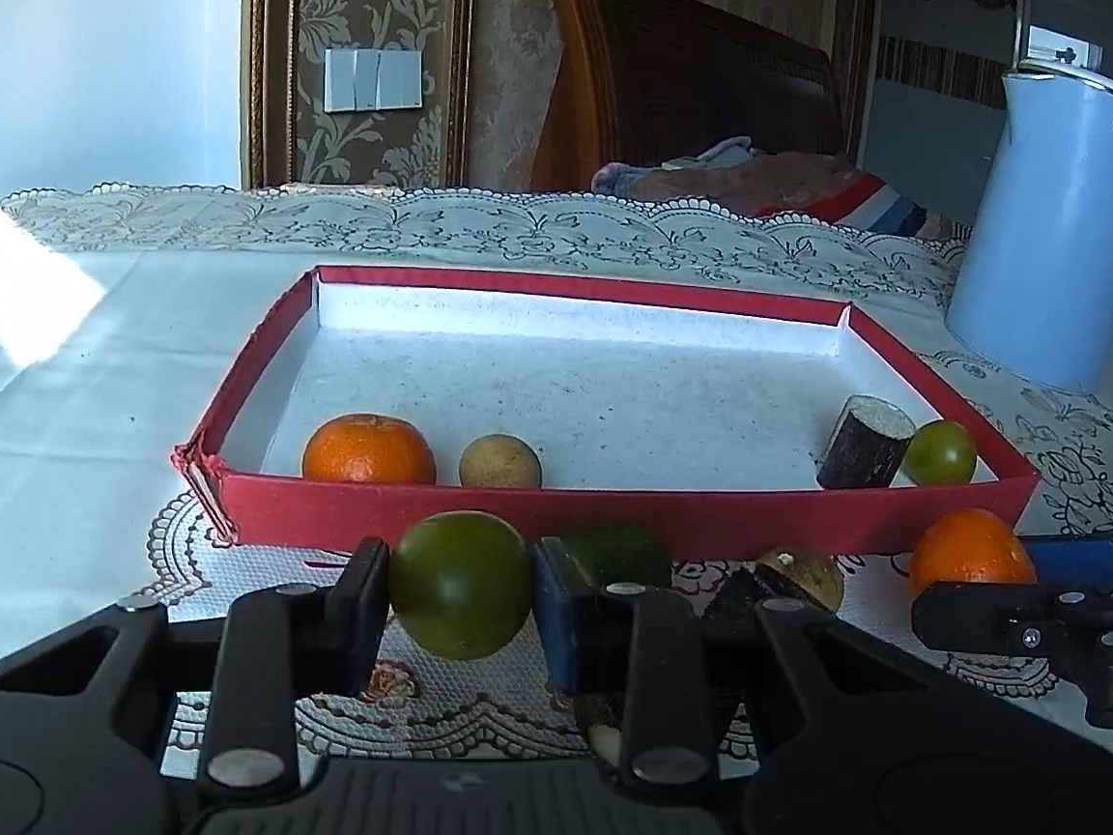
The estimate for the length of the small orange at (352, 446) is 4.0 cm.
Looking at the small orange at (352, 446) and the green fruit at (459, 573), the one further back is the small orange.
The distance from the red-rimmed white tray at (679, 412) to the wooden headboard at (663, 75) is 130.6 cm.
